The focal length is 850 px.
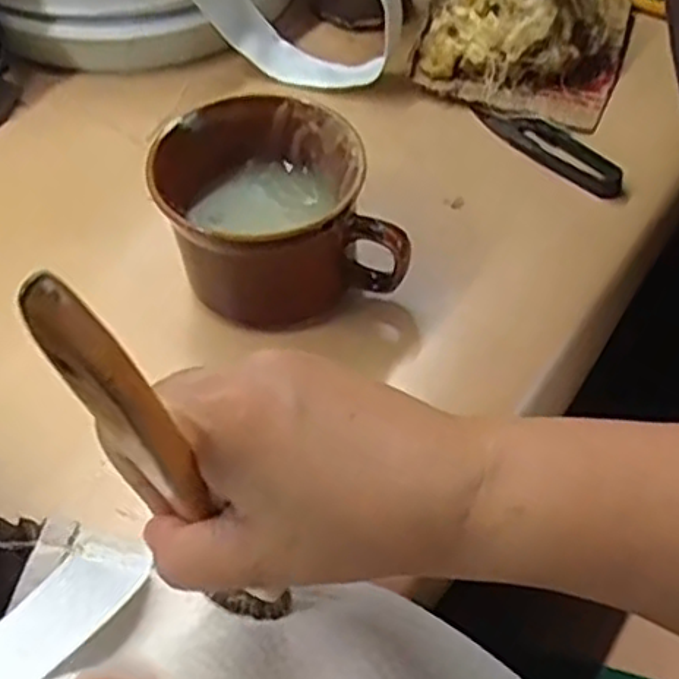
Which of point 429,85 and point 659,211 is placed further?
point 429,85

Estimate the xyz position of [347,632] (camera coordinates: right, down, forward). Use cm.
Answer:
(0.3, 10.3, 29.3)

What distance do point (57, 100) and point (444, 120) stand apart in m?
0.205

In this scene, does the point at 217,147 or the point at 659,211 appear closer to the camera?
the point at 217,147

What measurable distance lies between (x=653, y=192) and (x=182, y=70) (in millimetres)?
261

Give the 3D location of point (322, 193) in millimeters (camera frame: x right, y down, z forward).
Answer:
(-6, -63, 385)

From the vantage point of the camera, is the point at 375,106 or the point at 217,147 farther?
the point at 375,106

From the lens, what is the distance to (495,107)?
18.53 inches

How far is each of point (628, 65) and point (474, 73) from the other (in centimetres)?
9.1

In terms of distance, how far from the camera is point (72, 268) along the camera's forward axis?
0.410 metres

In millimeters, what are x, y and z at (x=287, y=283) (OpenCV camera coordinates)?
(-21, -23, 366)

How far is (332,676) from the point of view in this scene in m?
0.277

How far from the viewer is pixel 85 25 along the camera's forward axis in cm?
48.0

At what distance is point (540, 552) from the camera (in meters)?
0.232

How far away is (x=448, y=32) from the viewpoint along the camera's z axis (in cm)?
48.0

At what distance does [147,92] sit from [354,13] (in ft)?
0.417

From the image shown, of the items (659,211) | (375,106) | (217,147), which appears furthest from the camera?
(375,106)

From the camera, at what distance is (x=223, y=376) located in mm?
238

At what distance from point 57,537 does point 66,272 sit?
0.453ft

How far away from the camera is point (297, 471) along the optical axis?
0.222 metres

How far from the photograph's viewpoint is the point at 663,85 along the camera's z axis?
18.43 inches

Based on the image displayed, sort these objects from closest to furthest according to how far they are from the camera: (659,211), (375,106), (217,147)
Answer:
(217,147)
(659,211)
(375,106)

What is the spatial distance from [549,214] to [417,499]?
0.248 metres
